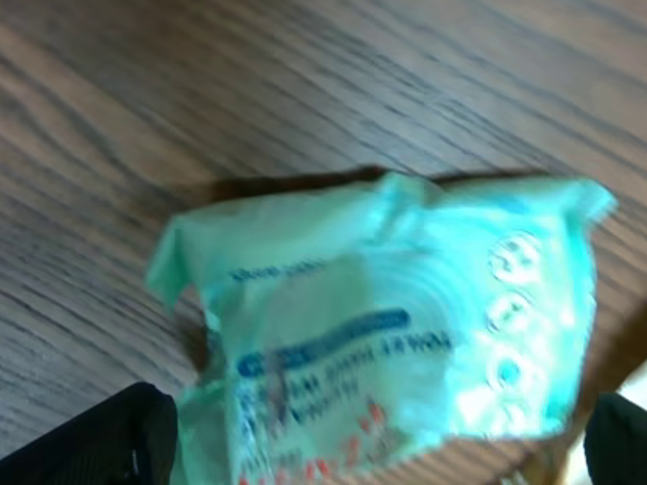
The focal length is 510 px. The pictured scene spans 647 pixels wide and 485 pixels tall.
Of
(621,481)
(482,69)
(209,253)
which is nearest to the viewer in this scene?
(621,481)

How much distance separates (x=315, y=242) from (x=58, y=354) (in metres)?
0.078

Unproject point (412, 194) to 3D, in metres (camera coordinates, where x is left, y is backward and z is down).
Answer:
(-0.022, -0.121, -0.012)

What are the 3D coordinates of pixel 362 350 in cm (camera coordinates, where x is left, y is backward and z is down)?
(-1.0, -12.1, 2.6)

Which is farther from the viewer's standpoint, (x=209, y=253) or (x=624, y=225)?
(x=624, y=225)

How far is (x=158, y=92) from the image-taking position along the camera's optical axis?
0.411 ft

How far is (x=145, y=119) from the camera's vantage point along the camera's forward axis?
4.98 inches

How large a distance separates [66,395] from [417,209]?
105 mm

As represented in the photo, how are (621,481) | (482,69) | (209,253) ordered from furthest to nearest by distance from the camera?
(482,69), (209,253), (621,481)

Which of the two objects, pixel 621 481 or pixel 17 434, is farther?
pixel 17 434

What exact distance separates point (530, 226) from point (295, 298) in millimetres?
60

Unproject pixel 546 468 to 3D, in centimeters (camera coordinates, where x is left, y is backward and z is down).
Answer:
(-7.5, -16.3, 7.6)

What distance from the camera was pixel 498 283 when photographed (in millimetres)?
123

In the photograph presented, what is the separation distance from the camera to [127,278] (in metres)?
0.136

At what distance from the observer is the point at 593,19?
0.131m

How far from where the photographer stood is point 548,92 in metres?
0.134

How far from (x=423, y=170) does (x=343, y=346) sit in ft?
0.173

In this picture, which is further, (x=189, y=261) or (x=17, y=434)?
(x=17, y=434)

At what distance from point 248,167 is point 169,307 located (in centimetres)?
4.3

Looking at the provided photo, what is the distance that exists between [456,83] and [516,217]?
0.040m

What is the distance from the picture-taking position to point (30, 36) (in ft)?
0.392

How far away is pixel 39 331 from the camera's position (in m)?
0.136

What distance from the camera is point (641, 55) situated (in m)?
0.135
